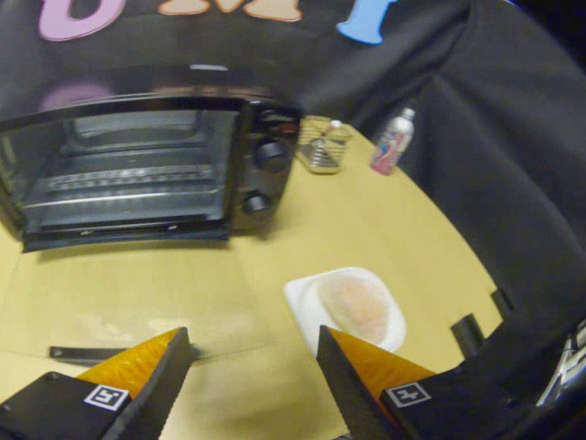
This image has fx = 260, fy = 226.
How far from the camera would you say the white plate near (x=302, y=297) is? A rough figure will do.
11 in

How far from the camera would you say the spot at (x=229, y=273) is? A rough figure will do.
11 in

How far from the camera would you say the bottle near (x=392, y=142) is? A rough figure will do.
21 in

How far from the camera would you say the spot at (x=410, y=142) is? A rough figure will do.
36 in

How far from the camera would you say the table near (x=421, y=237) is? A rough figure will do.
17 in

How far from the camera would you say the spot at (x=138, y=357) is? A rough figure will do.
4 in

